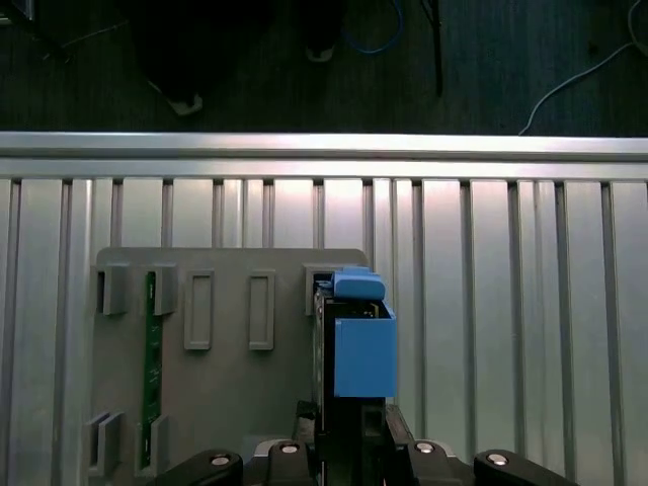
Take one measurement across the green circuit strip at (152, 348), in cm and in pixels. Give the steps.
Real size ~ 13.2 cm
Edges: (149, 465), (155, 276)
Apparent size = sqrt((155 - 149)**2 + (465 - 276)**2) = 189 px
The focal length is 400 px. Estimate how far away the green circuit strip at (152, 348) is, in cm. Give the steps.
Depth = focal length * real size / apparent size = 400 * 13.2 / 189 = 27.9 cm
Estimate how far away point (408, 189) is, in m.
0.322
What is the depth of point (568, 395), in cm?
31.8
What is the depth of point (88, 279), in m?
0.306
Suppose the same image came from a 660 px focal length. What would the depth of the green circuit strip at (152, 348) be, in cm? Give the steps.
Depth = focal length * real size / apparent size = 660 * 13.2 / 189 = 46.1 cm
